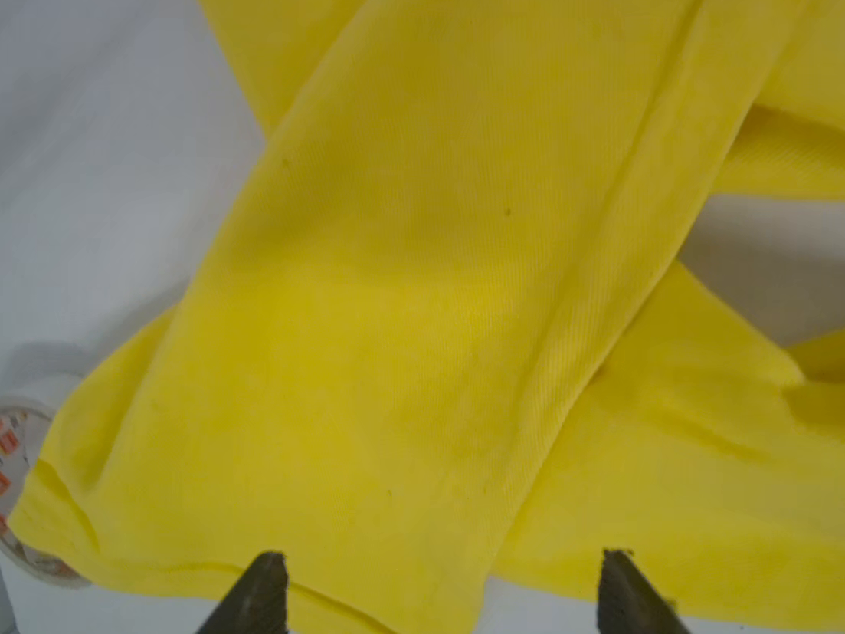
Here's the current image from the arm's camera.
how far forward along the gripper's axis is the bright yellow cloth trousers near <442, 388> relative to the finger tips 70mm.
